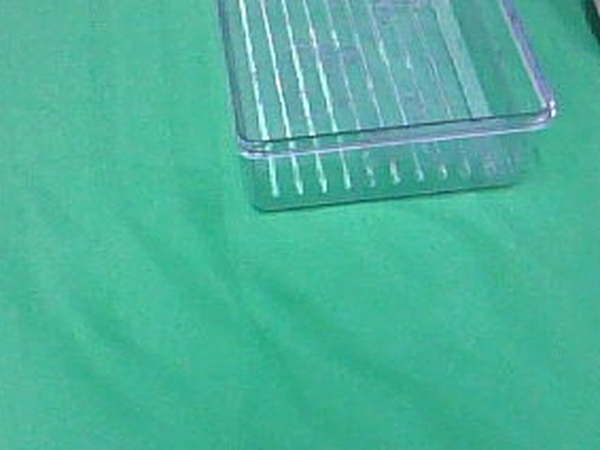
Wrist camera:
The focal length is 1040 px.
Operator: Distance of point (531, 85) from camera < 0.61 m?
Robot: yes
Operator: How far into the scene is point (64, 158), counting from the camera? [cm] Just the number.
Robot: 47.9
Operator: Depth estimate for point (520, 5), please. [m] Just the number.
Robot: 0.551
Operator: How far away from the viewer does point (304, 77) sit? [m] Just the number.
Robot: 0.515
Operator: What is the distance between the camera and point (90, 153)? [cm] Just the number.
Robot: 48.1
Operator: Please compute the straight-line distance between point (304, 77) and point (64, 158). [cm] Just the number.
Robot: 12.4
